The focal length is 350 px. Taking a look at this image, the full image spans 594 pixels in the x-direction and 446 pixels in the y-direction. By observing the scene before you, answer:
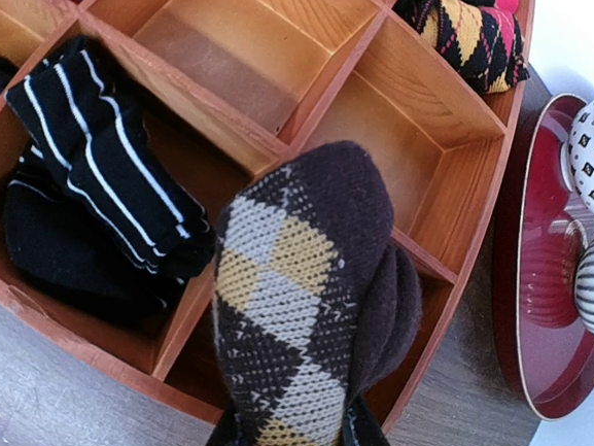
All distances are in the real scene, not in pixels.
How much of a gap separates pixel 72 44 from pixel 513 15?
22.1cm

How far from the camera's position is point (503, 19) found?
148 millimetres

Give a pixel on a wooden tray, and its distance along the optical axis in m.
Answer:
[82,349], 0.084 m

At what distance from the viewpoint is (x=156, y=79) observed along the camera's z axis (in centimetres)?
10.2

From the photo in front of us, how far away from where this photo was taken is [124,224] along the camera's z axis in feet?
0.312

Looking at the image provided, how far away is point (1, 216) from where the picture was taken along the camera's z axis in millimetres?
106

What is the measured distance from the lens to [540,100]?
0.257 metres

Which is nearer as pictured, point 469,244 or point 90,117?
point 90,117

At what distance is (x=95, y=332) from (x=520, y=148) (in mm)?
265

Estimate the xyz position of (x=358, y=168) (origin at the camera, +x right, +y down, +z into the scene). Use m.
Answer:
(0.016, -0.014, 0.087)

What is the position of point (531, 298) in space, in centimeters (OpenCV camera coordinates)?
(18.6, 6.1, 23.1)

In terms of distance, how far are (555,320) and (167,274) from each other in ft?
1.044

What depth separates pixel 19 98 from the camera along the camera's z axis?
7.5cm

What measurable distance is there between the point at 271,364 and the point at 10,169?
115 mm

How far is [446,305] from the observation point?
133 mm

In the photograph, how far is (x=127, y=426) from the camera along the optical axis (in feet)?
0.421

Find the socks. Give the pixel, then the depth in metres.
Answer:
(303,307), 0.072 metres

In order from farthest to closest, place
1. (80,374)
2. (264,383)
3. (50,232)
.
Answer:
(80,374) → (50,232) → (264,383)

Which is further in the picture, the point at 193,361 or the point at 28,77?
the point at 193,361
